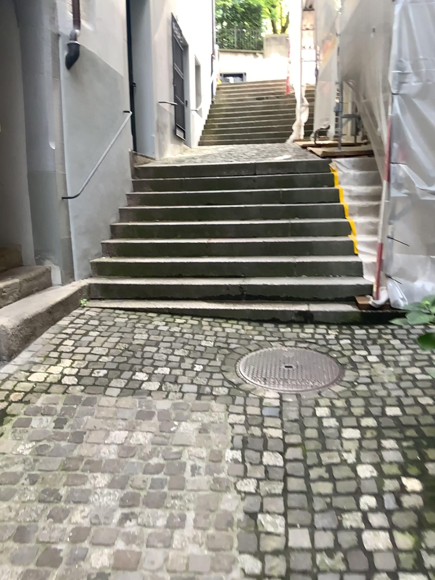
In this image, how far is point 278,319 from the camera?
13.6 ft

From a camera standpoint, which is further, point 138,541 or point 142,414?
point 142,414

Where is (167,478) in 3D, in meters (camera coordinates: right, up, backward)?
(-0.23, -0.90, -2.22)

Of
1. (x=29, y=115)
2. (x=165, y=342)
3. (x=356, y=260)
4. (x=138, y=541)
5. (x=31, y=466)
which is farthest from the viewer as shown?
(x=356, y=260)

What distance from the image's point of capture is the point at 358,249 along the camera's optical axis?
4.84m

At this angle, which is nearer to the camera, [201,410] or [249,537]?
[249,537]

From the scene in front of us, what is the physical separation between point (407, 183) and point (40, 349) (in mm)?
3110

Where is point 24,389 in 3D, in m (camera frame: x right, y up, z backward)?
(-1.16, -0.64, -2.91)

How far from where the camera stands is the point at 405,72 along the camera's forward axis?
390 cm

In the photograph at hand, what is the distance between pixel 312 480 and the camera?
7.18 ft

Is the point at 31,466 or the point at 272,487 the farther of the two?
the point at 31,466

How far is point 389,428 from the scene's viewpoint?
99.6 inches

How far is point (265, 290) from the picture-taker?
14.7 ft

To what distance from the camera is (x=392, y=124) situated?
13.5ft

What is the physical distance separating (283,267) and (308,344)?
4.02ft

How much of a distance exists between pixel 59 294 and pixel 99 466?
6.77 feet

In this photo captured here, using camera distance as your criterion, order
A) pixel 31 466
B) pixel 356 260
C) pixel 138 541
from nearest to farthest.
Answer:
pixel 138 541, pixel 31 466, pixel 356 260

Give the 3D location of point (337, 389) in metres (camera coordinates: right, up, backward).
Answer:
(0.75, -0.66, -2.98)

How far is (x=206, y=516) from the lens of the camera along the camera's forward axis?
1995 mm

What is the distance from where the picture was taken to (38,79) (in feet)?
13.8

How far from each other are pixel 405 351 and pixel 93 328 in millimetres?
2373

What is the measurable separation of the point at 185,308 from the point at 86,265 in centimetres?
137

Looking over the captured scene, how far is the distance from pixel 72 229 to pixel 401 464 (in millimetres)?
3492
